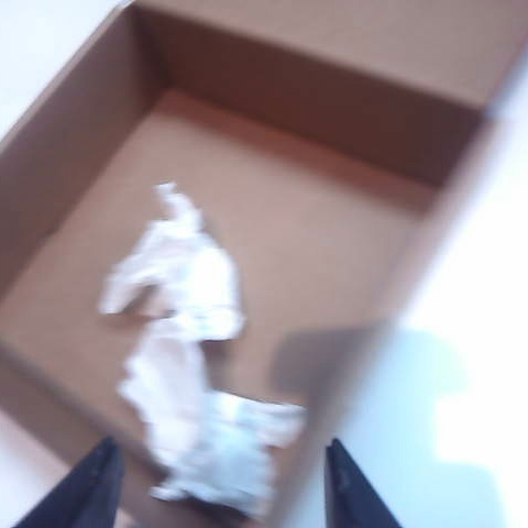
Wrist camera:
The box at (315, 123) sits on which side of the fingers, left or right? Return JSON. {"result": "right"}
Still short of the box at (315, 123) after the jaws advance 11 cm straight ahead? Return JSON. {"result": true}
